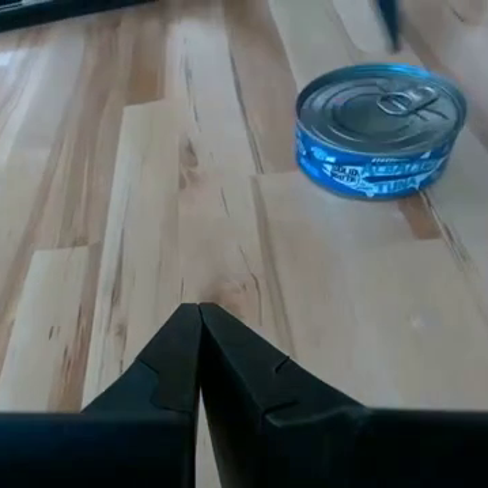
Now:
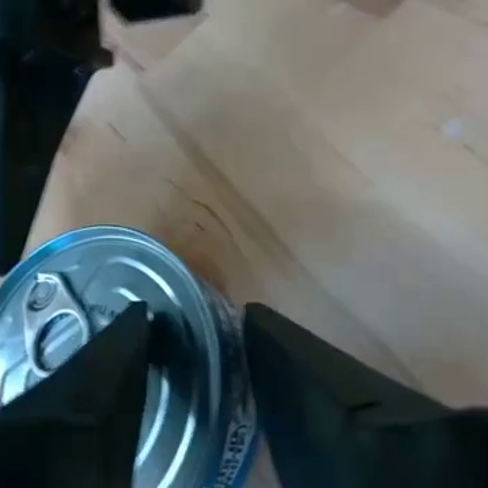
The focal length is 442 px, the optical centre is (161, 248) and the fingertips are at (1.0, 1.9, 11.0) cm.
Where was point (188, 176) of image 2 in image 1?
[253, 251]
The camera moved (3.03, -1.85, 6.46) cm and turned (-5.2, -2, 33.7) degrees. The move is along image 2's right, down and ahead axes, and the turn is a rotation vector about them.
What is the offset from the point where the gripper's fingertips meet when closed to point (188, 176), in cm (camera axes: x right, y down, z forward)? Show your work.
Match in image 1: (253, 251)
Lens distortion: small
With the camera's turn undone = (253, 251) rotated by (5.2, 2, -33.7) degrees = (244, 156)
Shift in x = 244 - 188 = 56 px
Pixels from centre = 244 - 161 = 83 px
Depth = (focal length * move right - pixels from centre * move ahead) / shift = (442 * 3.03 - 83 * 6.46) / 56 = (1339.26 - 536.18) / 56 = 803.08 / 56 = 14.3 cm
Right of the camera = (x - centre x) * depth / focal length = (188 - 161) * 14.3 / 442 = 0.9 cm
Down from the camera = (y - centre y) * depth / focal length = (176 - 248) * 14.3 / 442 = -2.3 cm
Offset = (right, down, depth) - fingertips = (0.9, -2.3, 14.3) - (1.0, 1.9, 11.0) = (-0.1, -4.2, 3.3) cm
Between the fingers? no
